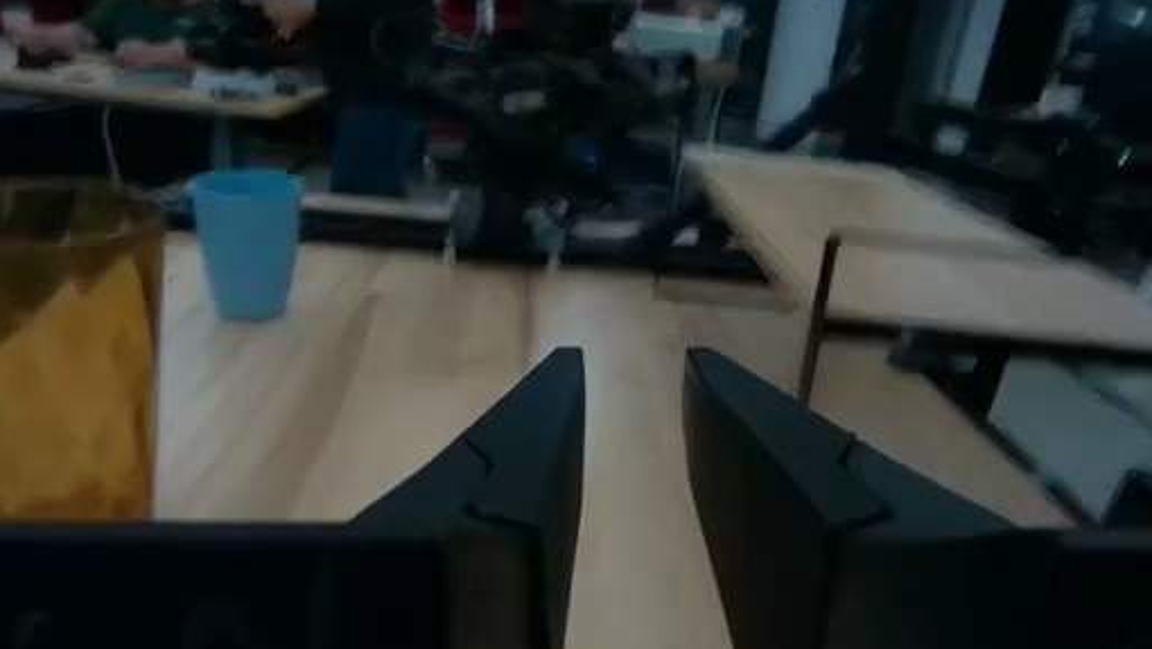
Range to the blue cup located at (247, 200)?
53.3 centimeters
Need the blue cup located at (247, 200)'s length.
12.2 centimeters
